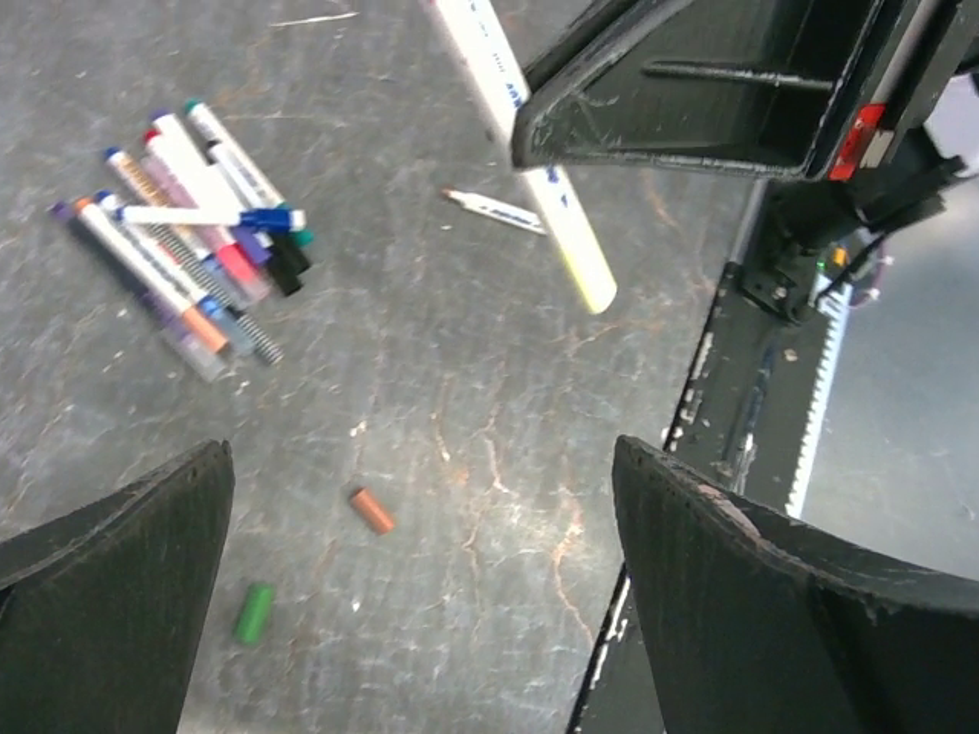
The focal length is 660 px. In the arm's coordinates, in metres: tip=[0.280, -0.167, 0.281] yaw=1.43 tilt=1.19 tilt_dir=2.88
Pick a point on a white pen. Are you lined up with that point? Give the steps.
White pen: pixel (473, 202)
Spot straight below the gripper: (296, 523)
Offset right in the picture ≈ 0.118 m
Offset up in the picture ≈ 0.233 m
Picture right, in the arm's axes = (cos(yaw), sin(yaw)) = (cos(1.43), sin(1.43)) = (0.140, 0.990)
Picture up, in the arm's axes = (-sin(yaw), cos(yaw)) = (-0.990, 0.140)
Move = offset right × picture right + offset up × picture up = 0.118 × (0.140, 0.990) + 0.233 × (-0.990, 0.140) = (-0.214, 0.149) m
New position = tip + move = (0.280, -0.167) + (-0.214, 0.149) = (0.066, -0.018) m
Distance to move = √((-0.214)² + 0.149²) = 0.261 m
Lined up (within 0.02 m)? 0.261 ≥ 0.02, so no
